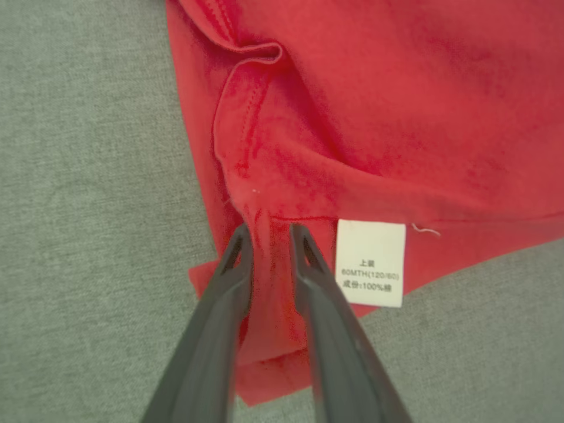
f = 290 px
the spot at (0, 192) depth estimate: 0.10 metres
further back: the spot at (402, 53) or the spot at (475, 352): the spot at (475, 352)
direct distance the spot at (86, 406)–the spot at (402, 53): 0.20 metres
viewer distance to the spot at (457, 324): 0.15 metres
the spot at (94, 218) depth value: 0.11 metres
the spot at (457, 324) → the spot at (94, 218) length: 0.18 metres
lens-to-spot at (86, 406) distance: 0.10 metres
